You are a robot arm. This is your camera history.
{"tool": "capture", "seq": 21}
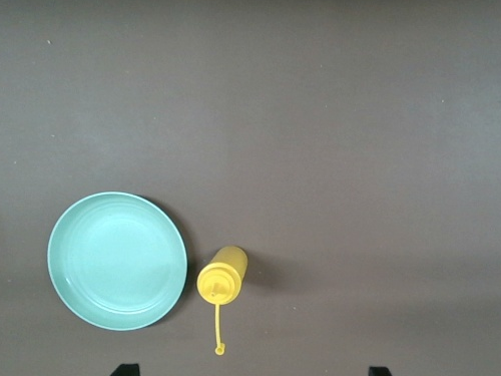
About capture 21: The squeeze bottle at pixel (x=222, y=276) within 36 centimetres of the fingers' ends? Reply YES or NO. YES
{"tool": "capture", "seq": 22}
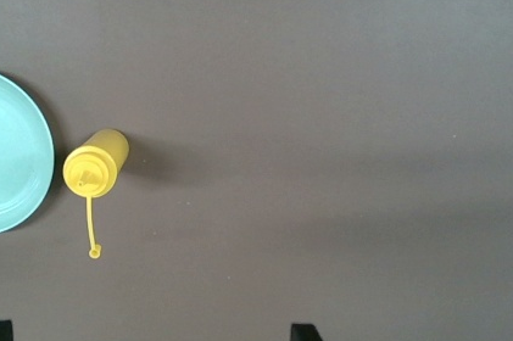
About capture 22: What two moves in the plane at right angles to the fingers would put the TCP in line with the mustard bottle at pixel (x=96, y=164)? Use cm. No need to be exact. left: 6 and up: 3
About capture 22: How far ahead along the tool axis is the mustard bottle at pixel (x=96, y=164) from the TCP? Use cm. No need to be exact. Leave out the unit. 25
